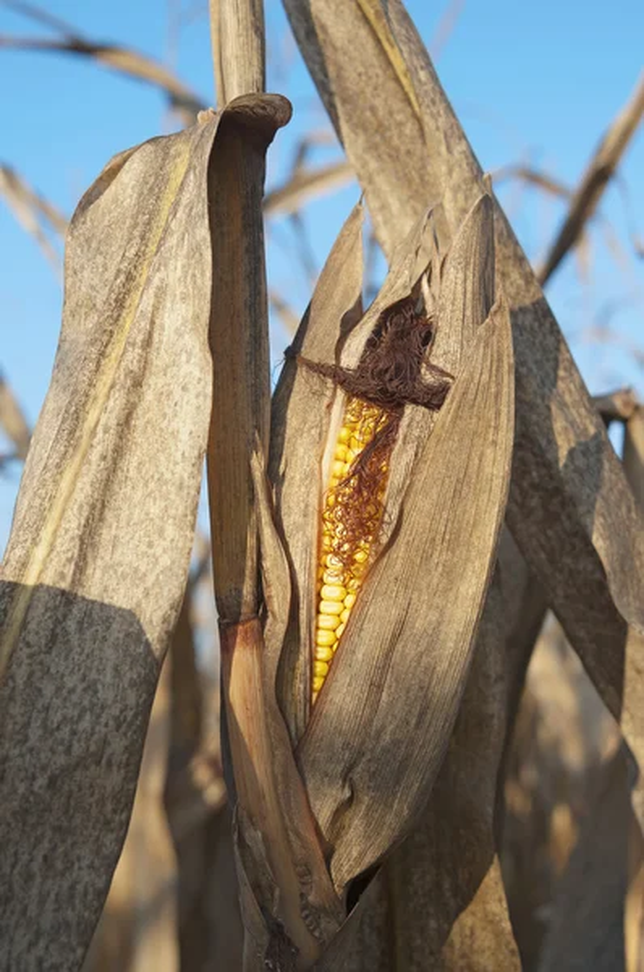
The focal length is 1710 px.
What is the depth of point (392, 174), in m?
0.825
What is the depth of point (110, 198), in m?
0.680
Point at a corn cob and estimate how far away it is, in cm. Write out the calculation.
Position in the image: (348, 527)
Opposite edges: (313, 699), (368, 404)
Size in the image = √((368 − 313)² + (699 − 404)²) = 300 px
True size ≈ 11.6 cm
Depth = focal length × true size / size in the image = 1710 × 11.6 / 300 = 66.1 cm
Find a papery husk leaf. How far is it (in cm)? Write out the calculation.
Position in the image: (415, 624)
Opposite edges: (337, 886), (502, 303)
Size in the image = √((502 − 337)² + (886 − 303)²) = 606 px
True size ≈ 22.8 cm
Depth = focal length × true size / size in the image = 1710 × 22.8 / 606 = 64.3 cm
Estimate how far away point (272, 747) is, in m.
0.638
